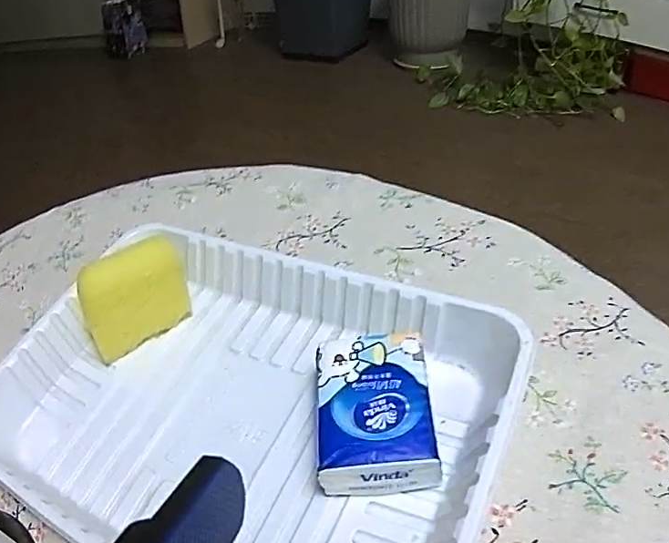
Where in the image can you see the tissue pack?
(374, 415)
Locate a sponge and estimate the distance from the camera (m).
(135, 296), 0.302 m
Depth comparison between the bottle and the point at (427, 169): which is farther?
I don't see a bottle.
